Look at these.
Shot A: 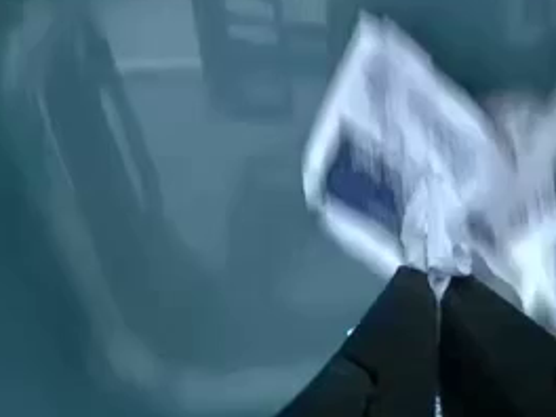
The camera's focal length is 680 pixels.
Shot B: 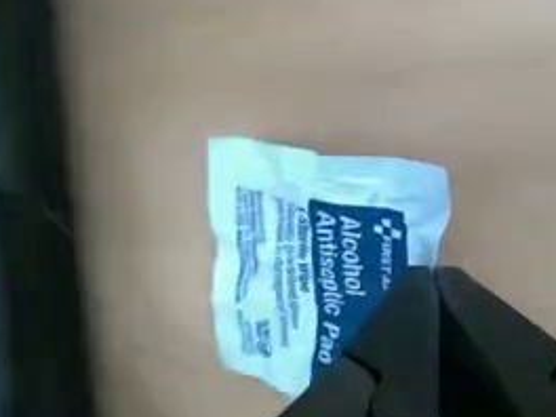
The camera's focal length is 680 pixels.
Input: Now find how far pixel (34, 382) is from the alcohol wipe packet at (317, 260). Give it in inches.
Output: Just about 2.4 inches.
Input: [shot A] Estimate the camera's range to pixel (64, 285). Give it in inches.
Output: About 7.0 inches.
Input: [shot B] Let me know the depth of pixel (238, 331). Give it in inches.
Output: I'd say 5.8 inches.
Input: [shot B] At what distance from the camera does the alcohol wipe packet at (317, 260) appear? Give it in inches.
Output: I'd say 5.4 inches.
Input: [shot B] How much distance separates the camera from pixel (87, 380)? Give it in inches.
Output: 6.3 inches.
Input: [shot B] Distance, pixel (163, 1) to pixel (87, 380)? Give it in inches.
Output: I'd say 3.3 inches.
